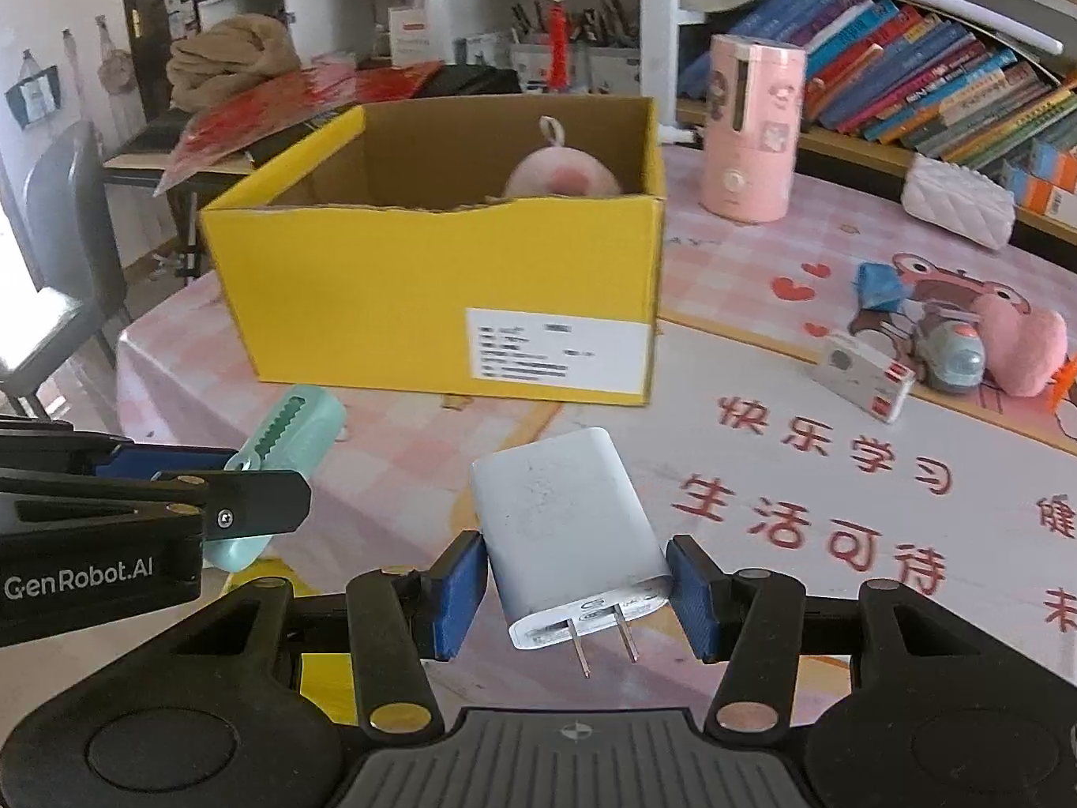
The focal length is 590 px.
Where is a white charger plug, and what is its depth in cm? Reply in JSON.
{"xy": [567, 522], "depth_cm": 13.7}
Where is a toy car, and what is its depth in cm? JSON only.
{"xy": [950, 351], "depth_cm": 30.1}
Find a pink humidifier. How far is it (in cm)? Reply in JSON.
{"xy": [752, 125], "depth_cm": 42.9}
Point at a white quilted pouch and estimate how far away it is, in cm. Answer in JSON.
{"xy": [958, 197], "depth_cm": 46.6}
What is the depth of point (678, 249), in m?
0.446
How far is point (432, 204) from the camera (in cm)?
45.9
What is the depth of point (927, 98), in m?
0.537
